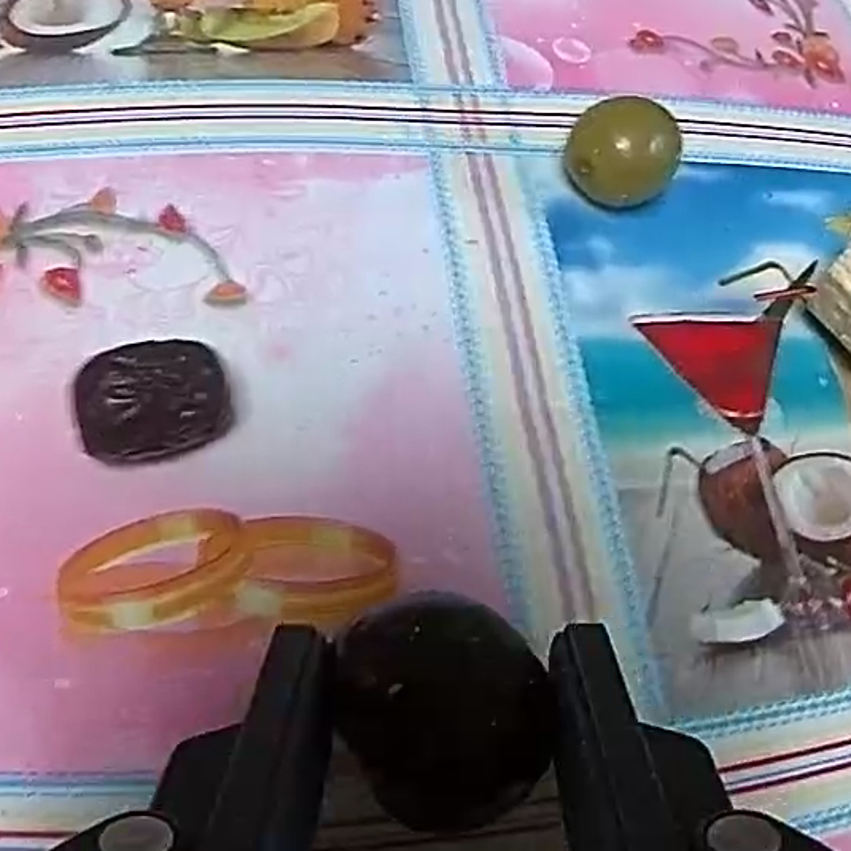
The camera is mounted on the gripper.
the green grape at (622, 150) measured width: 2.5 centimetres.
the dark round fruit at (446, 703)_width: 2.4 centimetres.
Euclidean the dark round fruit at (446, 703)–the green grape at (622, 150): 12.8 centimetres.
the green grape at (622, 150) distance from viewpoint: 19.5 centimetres.
